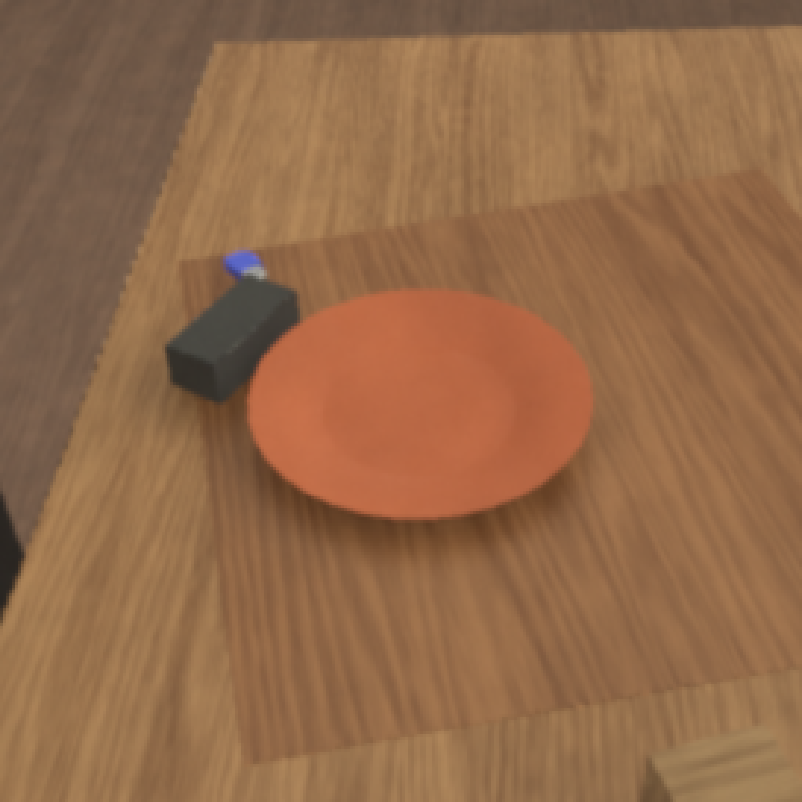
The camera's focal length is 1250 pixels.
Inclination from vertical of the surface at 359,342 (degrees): 70
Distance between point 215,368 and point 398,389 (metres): 0.097
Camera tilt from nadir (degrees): 48
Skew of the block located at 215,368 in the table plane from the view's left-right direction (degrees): 58
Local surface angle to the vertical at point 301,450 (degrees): 75
